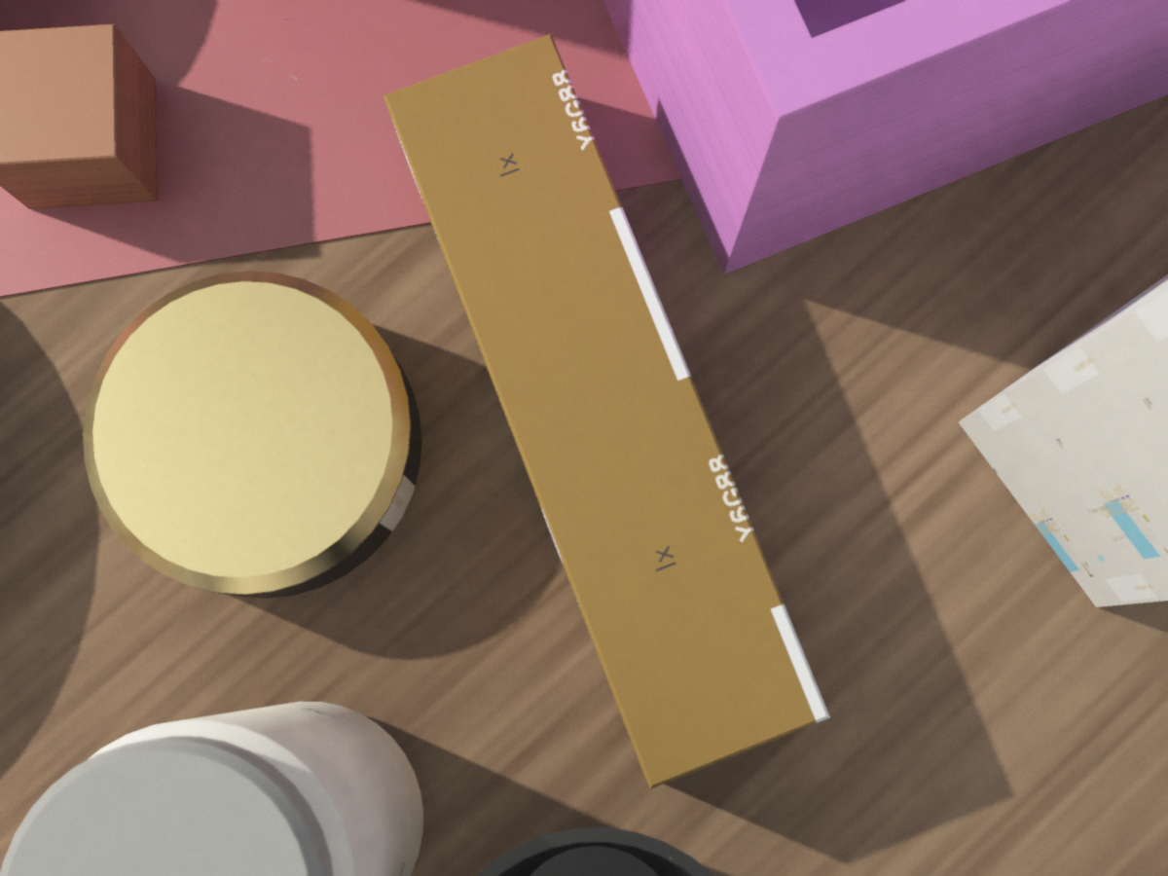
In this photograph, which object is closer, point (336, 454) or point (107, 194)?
point (336, 454)

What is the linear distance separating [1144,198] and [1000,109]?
82 millimetres

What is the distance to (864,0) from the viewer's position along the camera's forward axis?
1.360 feet

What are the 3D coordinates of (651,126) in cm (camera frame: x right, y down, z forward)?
(2.0, -9.1, 41.1)

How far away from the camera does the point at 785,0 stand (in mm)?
290

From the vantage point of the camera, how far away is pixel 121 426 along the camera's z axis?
363mm

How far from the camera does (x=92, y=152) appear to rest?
37.1 cm

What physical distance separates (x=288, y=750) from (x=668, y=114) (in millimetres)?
208

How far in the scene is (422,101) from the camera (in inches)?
14.61

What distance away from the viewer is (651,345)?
361 millimetres

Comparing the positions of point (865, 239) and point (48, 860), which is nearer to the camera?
point (48, 860)

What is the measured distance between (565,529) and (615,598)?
0.02 meters

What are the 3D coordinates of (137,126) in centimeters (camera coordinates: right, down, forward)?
(-12.4, -8.6, 39.2)

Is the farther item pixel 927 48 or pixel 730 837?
pixel 730 837

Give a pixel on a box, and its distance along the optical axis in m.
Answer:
[604,413], 0.358 m

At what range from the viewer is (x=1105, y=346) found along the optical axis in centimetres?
28.9

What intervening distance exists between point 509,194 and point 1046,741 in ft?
0.68

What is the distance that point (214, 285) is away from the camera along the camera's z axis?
0.37 meters
